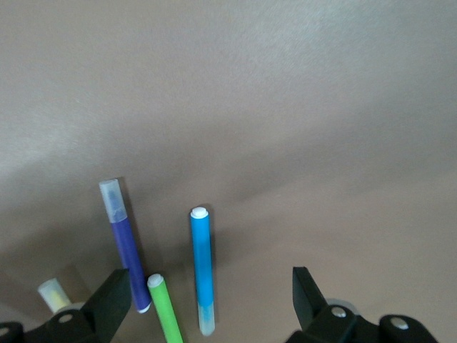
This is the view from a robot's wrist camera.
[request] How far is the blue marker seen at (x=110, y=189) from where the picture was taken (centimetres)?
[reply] Close to 23.3 centimetres.
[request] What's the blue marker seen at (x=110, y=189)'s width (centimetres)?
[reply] Around 1.4 centimetres across.
